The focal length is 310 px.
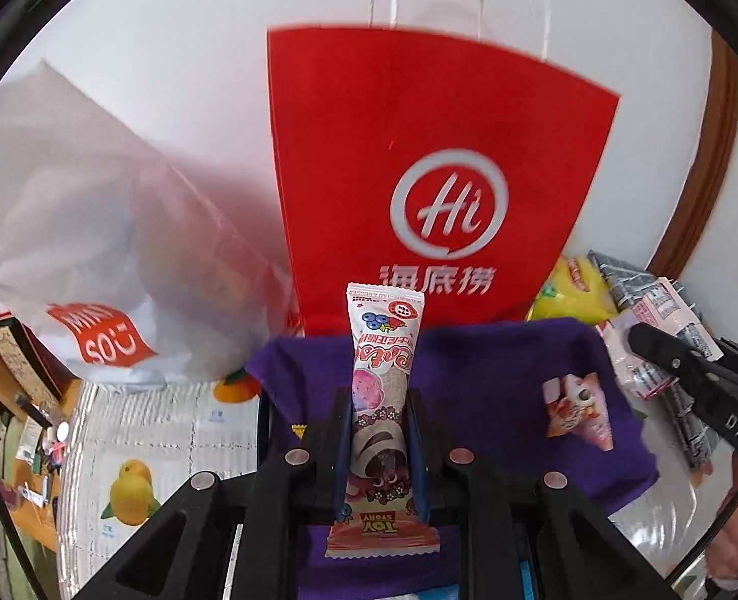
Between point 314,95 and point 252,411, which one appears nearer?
point 314,95

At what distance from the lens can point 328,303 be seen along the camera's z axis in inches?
9.96

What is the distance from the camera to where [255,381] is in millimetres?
269

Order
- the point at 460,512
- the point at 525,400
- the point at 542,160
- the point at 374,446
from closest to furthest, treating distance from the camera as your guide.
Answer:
1. the point at 460,512
2. the point at 374,446
3. the point at 542,160
4. the point at 525,400

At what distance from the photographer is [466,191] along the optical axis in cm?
19.1

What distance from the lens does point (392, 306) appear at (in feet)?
0.47

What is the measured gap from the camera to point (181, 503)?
0.05 metres

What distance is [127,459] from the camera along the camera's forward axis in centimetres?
19.3

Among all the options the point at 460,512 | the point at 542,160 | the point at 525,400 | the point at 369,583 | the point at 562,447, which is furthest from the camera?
the point at 525,400

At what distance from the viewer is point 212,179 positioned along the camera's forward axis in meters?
0.27

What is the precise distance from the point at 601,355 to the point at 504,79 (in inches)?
11.39

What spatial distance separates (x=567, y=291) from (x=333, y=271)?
27.5cm

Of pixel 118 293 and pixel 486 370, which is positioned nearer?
pixel 118 293

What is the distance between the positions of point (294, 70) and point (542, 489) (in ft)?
0.65

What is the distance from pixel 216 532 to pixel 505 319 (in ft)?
0.96

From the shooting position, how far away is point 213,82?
20.6 cm

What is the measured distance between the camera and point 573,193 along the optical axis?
0.620ft

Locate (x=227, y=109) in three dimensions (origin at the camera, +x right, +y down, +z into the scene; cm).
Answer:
(-13.1, -17.9, 22.8)

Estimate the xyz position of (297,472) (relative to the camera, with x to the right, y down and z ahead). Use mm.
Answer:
(-18, 43, 68)

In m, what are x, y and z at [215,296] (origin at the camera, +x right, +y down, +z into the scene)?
(-0.115, -0.004, 0.212)

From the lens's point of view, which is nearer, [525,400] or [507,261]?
[507,261]

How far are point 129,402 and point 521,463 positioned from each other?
0.38 meters

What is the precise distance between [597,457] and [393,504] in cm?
25.0
